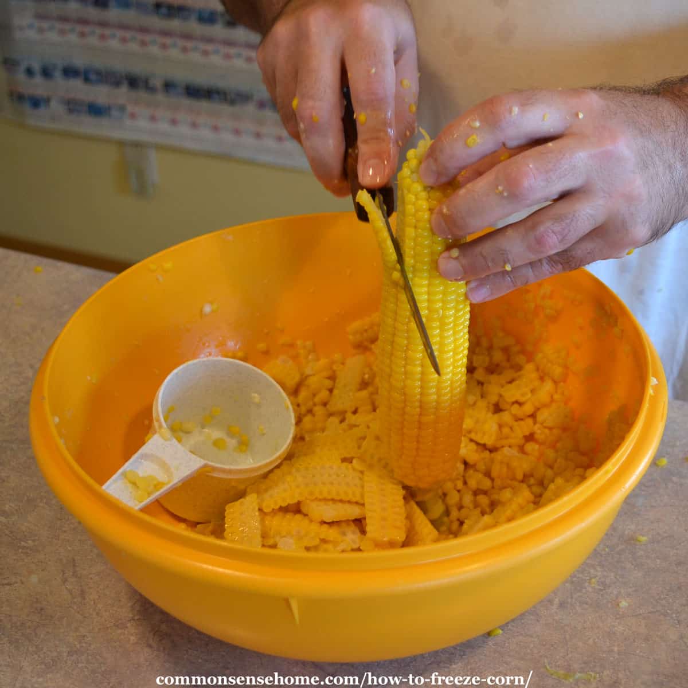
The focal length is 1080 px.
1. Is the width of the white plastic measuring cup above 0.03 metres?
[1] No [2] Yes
2
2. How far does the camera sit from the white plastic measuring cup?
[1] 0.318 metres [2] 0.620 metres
2
